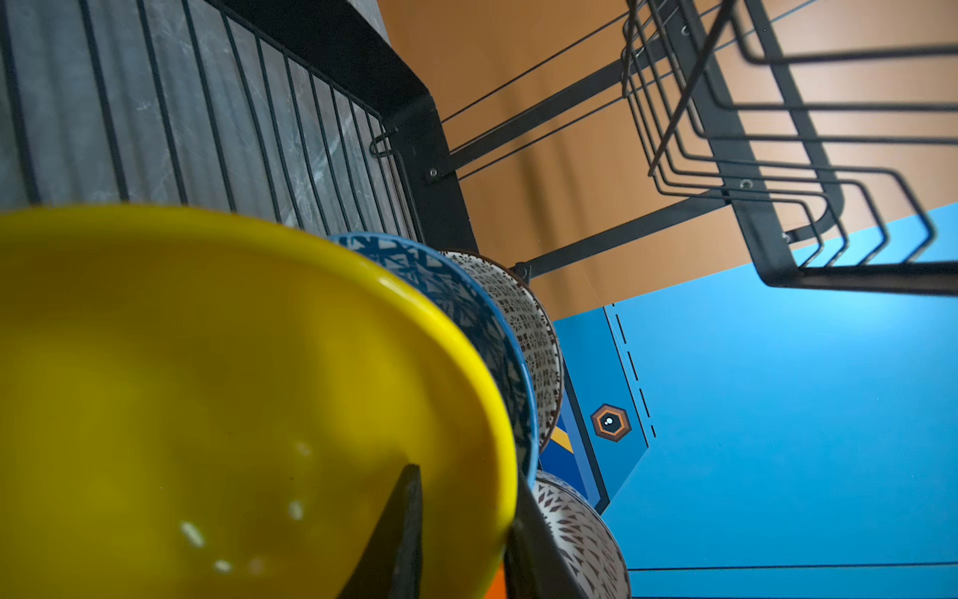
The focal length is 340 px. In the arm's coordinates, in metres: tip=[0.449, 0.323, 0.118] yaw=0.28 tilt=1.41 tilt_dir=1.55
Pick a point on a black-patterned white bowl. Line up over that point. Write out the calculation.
Black-patterned white bowl: pixel (527, 317)
Where the gripper would land: (235, 522)
Offset right in the picture ≈ 0.026 m
Offset up in the picture ≈ 0.071 m
Picture right, in the arm's axes = (cos(yaw), sin(yaw)) = (cos(0.28), sin(0.28)) = (0.961, 0.276)
Picture up, in the arm's axes = (-sin(yaw), cos(yaw)) = (-0.276, 0.961)
Move = offset right × picture right + offset up × picture up = 0.026 × (0.961, 0.276) + 0.071 × (-0.276, 0.961) = (0.005, 0.075) m
Goal = tip + move = (0.449, 0.323) + (0.005, 0.075) = (0.454, 0.398) m
Length of the move = √(0.005² + 0.075²) = 0.075 m
Lined up already (within 0.02 m)? 0.075 ≥ 0.02, so no
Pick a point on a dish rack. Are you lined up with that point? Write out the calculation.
Dish rack: pixel (304, 119)
Where the gripper would land: (235, 522)
Offset right in the picture ≈ -0.067 m (measured in the arm's xy plane; from this camera angle, the point appears right of the landing spot)
Offset up in the picture ≈ 0.211 m
Picture right, in the arm's axes = (cos(yaw), sin(yaw)) = (cos(0.28), sin(0.28)) = (0.961, 0.276)
Picture up, in the arm's axes = (-sin(yaw), cos(yaw)) = (-0.276, 0.961)
Move = offset right × picture right + offset up × picture up = -0.067 × (0.961, 0.276) + 0.211 × (-0.276, 0.961) = (-0.123, 0.184) m
Goal = tip + move = (0.449, 0.323) + (-0.123, 0.184) = (0.326, 0.507) m
Length of the move = √((-0.123)² + 0.184²) = 0.221 m
Lined up (within 0.02 m)? 0.221 ≥ 0.02, so no
